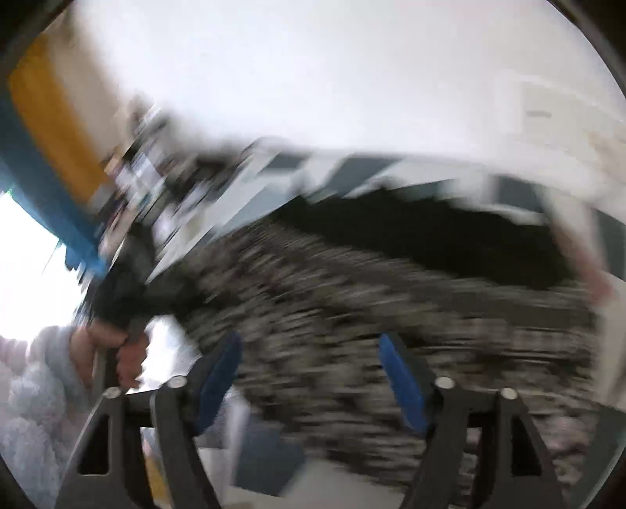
For the surface at (502, 159) and the surface at (324, 87), which is farther from the camera? -> surface at (324, 87)
what depth is the surface at (379, 144) at
Measure in mm. -> 386
Looking at this photo, what's the depth of the surface at (459, 164) (mm)? -> 315
